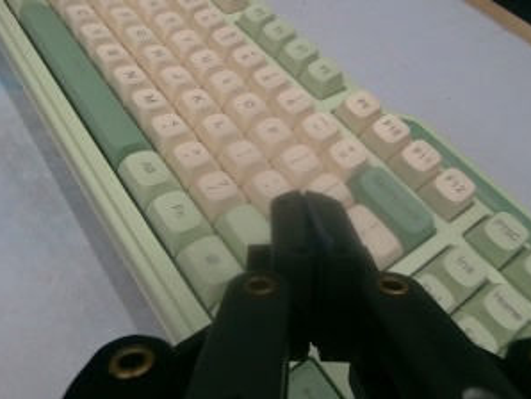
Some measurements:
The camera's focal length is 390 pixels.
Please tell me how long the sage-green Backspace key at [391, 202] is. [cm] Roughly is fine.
About 4 cm

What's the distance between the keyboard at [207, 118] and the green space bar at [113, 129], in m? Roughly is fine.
About 0.04 m

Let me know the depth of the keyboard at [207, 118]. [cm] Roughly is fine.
About 17 cm

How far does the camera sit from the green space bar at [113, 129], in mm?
About 160 mm

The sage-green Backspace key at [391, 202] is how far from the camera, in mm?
About 155 mm

